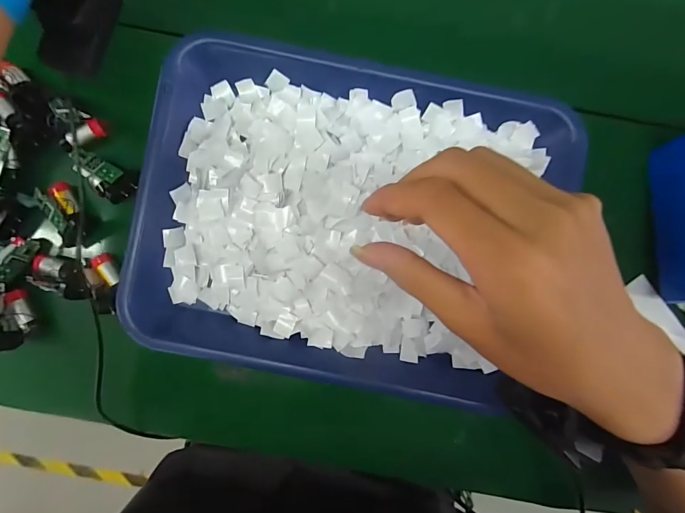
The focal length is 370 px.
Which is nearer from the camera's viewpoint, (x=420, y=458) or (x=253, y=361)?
(x=253, y=361)

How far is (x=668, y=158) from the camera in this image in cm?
29.9

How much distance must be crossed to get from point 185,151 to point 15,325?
0.202m

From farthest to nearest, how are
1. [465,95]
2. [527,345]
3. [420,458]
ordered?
[420,458] → [465,95] → [527,345]

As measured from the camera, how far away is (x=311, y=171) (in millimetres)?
301

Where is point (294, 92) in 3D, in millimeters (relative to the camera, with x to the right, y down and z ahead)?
(-40, -137, 308)

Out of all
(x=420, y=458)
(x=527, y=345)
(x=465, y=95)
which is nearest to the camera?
(x=527, y=345)

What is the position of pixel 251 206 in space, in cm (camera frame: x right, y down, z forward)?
(-7.3, -4.0, 29.8)

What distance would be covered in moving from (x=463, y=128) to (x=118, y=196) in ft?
0.947

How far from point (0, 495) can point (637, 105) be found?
156.5 cm

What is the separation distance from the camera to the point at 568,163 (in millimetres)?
296

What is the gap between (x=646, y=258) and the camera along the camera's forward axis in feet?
1.068

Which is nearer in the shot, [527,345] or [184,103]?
[527,345]

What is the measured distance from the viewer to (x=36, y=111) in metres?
0.296

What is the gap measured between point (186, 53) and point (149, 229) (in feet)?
0.457

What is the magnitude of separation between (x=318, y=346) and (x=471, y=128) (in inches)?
8.64

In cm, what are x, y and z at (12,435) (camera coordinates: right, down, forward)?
(-104.2, 56.7, 116.9)

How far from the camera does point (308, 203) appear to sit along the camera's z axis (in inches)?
11.93

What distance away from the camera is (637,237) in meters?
0.333

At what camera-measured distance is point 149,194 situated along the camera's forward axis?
29.0 centimetres

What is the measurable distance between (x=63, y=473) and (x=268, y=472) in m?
1.132

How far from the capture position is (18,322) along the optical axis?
0.304 meters
